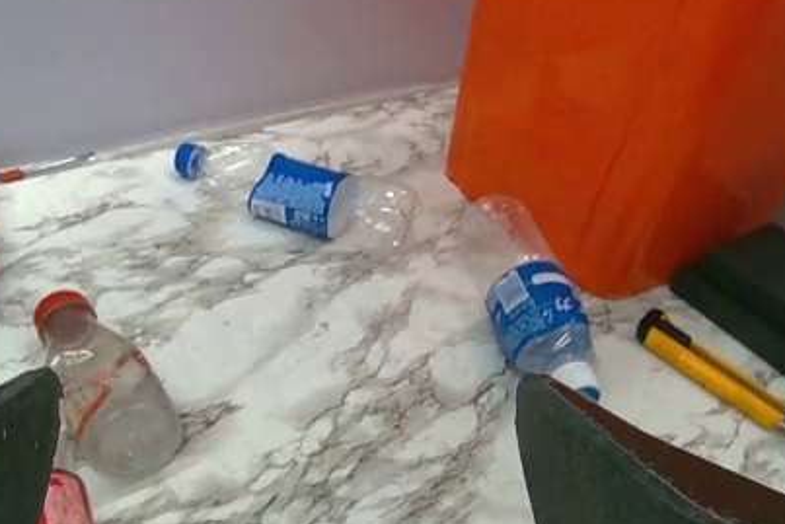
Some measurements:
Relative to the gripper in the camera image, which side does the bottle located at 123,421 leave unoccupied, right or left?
Right
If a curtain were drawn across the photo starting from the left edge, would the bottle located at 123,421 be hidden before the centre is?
Yes
